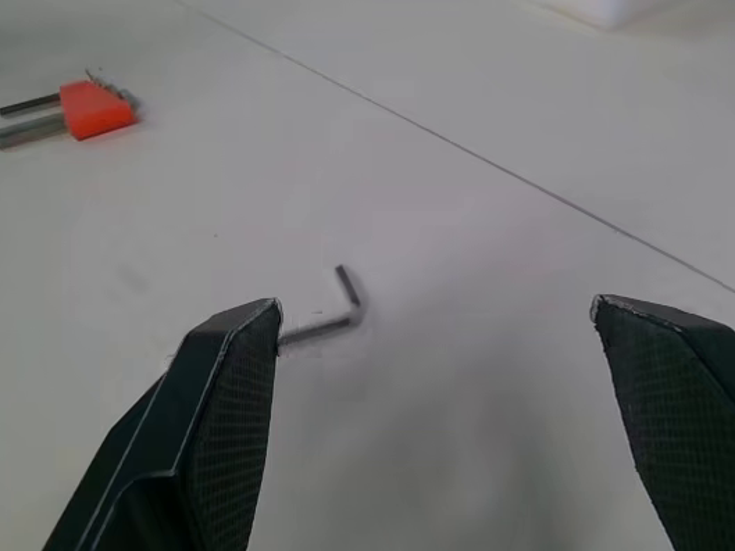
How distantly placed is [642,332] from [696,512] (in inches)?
1.04

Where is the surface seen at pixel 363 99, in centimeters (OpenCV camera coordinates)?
(-0.2, -10.0, 31.5)

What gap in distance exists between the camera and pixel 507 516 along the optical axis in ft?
0.455

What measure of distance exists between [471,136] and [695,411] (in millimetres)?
242

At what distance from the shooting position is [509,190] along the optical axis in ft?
0.856

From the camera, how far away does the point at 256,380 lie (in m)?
0.083

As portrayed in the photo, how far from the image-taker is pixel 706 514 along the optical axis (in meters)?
0.068

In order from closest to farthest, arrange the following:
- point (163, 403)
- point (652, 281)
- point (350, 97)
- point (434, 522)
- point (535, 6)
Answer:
1. point (163, 403)
2. point (434, 522)
3. point (652, 281)
4. point (350, 97)
5. point (535, 6)

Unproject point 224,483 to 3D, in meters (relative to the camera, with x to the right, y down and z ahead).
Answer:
(-0.018, 0.026, 0.067)

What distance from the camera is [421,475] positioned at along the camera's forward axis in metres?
0.145

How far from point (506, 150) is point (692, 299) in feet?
0.380

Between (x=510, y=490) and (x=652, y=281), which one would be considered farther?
(x=652, y=281)

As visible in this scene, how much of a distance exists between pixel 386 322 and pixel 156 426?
13.4 cm

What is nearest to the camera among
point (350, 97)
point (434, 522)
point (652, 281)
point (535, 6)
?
point (434, 522)

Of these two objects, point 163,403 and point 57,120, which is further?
point 57,120

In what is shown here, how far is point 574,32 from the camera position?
0.405m

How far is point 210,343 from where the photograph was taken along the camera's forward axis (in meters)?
0.075

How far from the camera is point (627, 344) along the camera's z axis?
90mm

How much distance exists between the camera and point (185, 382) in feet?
0.223

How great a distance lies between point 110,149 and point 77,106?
2.8 centimetres

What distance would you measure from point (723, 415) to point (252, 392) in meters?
0.062

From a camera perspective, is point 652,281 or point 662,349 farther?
point 652,281

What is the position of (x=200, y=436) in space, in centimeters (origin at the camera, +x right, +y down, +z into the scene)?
(-1.9, 1.9, 6.3)
